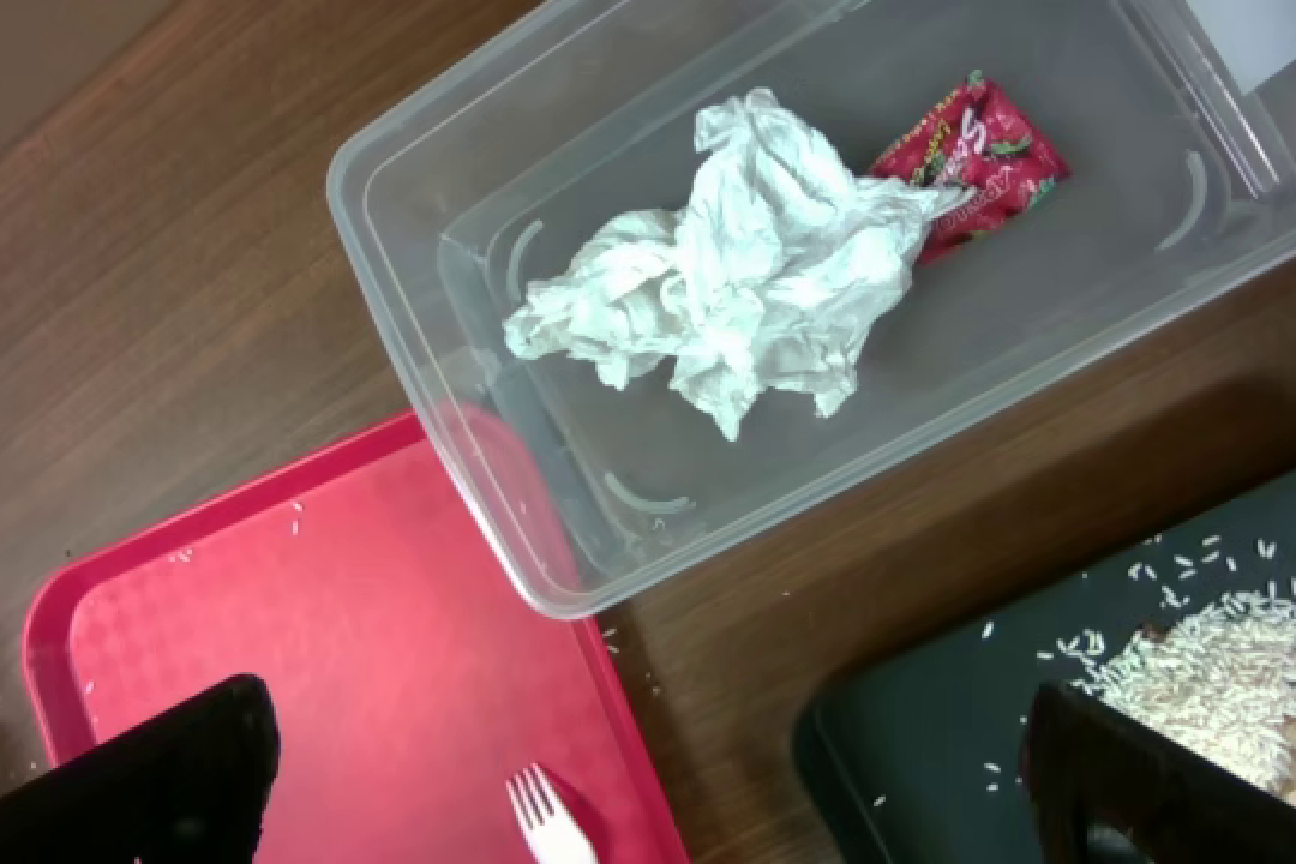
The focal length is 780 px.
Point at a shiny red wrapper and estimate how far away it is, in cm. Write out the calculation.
Pixel: (970, 147)
Opposite edges: (922, 123), (1006, 222)
Span in the image = sqrt((1006 - 922)^2 + (222 - 123)^2) = 130 px
Physical span: about 5.2 cm
Distance from the camera = focal length * physical span / span in the image = 780 * 5.2 / 130 = 31.2 cm
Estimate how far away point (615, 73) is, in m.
0.315
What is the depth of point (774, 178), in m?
0.307
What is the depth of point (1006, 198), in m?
0.306
